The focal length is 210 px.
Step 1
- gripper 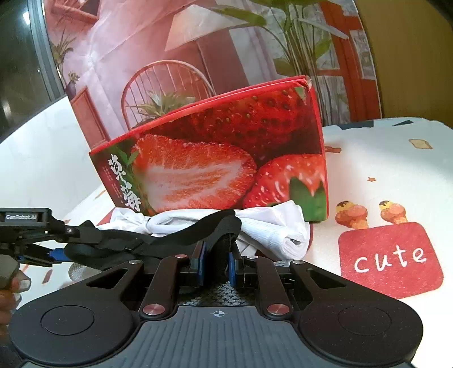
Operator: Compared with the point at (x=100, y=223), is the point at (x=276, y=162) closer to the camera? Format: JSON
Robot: {"value": true}
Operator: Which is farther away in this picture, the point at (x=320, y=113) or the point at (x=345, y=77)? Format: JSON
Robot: {"value": "point at (x=320, y=113)"}
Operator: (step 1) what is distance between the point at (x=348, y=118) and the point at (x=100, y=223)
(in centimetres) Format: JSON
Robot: {"value_cm": 68.1}
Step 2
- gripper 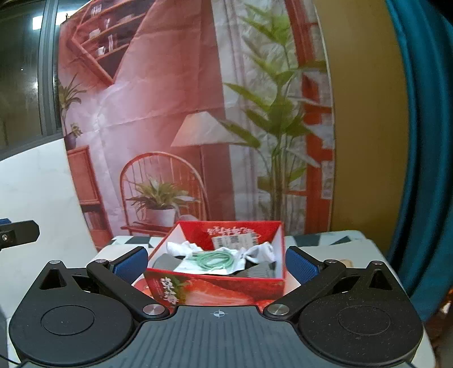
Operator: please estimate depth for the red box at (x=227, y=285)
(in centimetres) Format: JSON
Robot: {"value_cm": 37.6}
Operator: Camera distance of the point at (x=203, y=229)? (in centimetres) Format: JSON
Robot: {"value_cm": 60.7}
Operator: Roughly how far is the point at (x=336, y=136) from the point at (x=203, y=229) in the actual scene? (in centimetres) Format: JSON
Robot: {"value_cm": 56.3}
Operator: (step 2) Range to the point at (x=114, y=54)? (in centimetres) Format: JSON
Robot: {"value_cm": 66.5}
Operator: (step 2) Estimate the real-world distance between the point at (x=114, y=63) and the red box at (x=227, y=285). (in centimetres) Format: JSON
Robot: {"value_cm": 91.3}
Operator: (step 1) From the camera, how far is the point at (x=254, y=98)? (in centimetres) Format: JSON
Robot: {"value_cm": 14.5}
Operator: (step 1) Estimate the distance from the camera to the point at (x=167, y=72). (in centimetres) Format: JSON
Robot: {"value_cm": 60.1}
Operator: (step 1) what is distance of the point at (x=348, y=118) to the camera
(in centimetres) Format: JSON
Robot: {"value_cm": 49.1}
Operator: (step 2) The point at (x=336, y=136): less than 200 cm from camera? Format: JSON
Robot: {"value": true}
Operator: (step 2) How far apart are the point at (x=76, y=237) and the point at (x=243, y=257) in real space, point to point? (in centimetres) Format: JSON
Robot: {"value_cm": 116.6}
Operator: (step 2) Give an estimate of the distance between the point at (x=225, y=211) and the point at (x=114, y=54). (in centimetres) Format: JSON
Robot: {"value_cm": 83.3}
